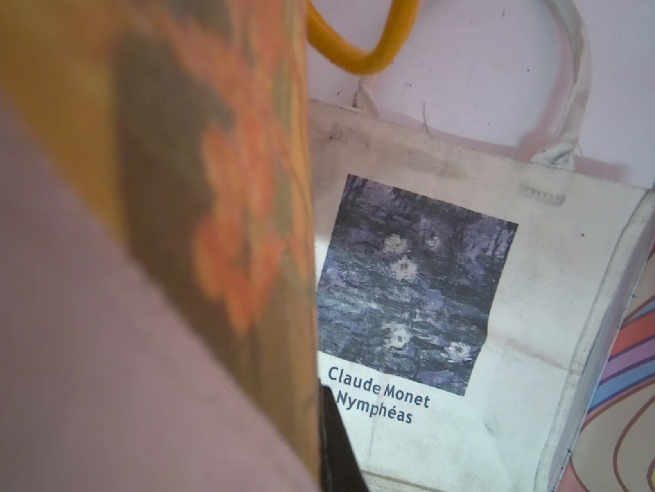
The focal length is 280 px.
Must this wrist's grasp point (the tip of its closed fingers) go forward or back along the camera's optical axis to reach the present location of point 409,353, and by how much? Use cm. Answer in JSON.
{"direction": "forward", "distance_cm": 17.4}

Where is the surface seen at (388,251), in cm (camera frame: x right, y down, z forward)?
(5.7, 0.5, 26.6)

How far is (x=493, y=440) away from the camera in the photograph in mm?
278

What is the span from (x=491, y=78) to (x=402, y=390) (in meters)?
0.298

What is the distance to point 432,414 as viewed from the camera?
27.4 centimetres

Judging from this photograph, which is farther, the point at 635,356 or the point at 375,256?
the point at 635,356

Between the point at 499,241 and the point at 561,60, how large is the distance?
7.12 inches

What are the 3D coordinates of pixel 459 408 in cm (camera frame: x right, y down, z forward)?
(12.6, 14.5, 27.3)

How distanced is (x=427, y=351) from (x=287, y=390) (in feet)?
0.783

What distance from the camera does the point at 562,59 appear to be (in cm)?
28.5

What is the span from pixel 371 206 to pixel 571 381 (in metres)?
0.249

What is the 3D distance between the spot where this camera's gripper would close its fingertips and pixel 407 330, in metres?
0.192

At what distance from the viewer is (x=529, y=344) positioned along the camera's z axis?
0.270m

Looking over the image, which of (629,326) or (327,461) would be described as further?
(629,326)

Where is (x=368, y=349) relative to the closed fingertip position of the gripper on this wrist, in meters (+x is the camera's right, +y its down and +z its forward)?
(0.045, 0.042, 0.174)

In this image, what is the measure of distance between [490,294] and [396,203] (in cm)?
11.8

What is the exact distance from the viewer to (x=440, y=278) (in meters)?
0.266

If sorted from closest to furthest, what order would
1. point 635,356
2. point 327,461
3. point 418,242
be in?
point 327,461, point 418,242, point 635,356

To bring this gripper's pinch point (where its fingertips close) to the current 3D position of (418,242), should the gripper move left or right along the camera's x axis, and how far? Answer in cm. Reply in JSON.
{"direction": "right", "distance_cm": 9.0}

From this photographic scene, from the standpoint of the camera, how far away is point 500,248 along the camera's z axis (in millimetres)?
266

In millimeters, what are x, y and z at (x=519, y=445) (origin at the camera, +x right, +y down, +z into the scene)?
(187, 182, 283)

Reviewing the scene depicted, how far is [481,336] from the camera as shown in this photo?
0.267 m

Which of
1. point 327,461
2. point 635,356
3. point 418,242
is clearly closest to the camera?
point 327,461

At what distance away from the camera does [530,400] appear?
279 millimetres

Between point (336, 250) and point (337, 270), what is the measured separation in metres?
0.018

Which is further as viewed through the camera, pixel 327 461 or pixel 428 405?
pixel 428 405

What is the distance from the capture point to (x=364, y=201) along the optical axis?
26.8cm
